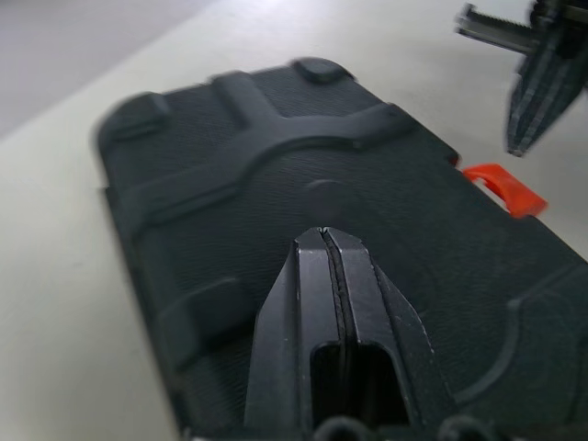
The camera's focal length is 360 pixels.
Is pixel [499, 412] nearer the camera than pixel [352, 362], or is it the reverse?
Answer:
Pixel [352, 362]
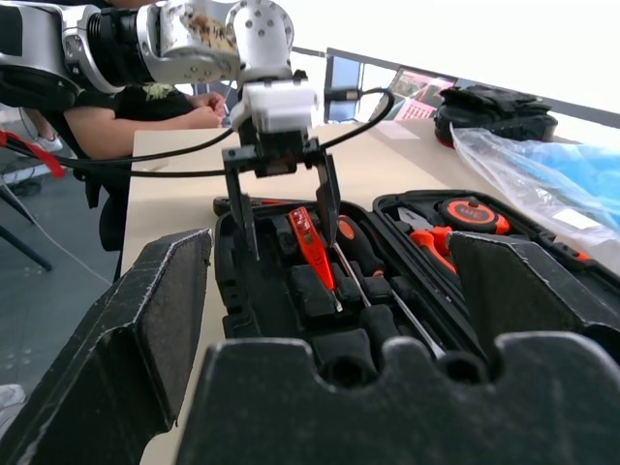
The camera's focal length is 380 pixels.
Is pixel [247, 384] nearer the camera than pixel [481, 309], or is it the reverse?
Answer:
Pixel [247, 384]
